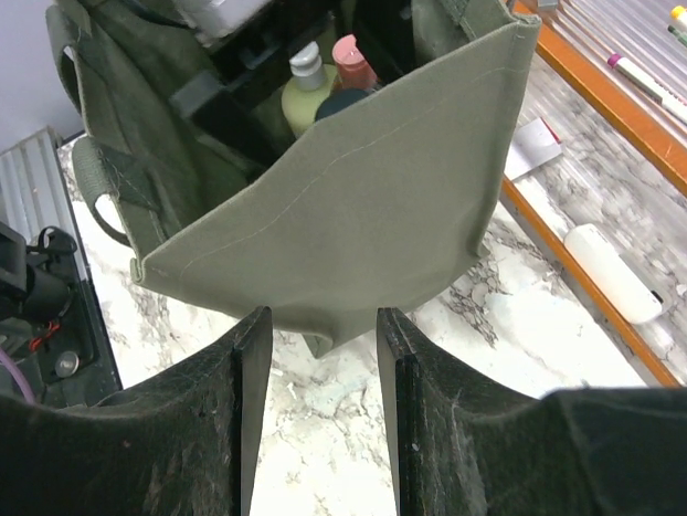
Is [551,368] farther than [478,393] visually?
Yes

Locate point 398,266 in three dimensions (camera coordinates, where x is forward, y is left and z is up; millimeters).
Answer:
(331, -41, -7)

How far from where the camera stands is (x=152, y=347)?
0.500 meters

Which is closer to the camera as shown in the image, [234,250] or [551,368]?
[234,250]

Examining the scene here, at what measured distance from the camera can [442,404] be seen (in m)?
0.069

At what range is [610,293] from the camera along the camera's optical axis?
39.7cm

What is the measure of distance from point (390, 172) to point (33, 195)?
61.3cm

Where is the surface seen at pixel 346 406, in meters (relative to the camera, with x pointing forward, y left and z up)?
(0.436, -0.003, -0.149)

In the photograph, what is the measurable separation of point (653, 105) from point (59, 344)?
0.643 m

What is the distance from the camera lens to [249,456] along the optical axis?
0.107 meters

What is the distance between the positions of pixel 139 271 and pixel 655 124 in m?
0.350

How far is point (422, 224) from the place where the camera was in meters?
0.295

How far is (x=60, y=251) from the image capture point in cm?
55.7

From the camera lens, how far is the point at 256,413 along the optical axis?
0.383ft

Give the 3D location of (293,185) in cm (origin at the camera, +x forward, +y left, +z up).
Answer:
(20.6, 2.4, 3.4)

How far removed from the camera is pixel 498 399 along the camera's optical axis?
7.1cm

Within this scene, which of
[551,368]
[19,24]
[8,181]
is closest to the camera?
[551,368]

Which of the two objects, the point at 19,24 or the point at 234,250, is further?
the point at 19,24

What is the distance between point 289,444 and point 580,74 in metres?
0.418

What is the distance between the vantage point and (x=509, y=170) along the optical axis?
0.476 metres

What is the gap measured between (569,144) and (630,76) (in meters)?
0.169

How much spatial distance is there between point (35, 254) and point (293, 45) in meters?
0.508

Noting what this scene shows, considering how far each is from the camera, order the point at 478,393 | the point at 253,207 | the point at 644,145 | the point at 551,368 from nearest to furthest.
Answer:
the point at 478,393 < the point at 253,207 < the point at 644,145 < the point at 551,368
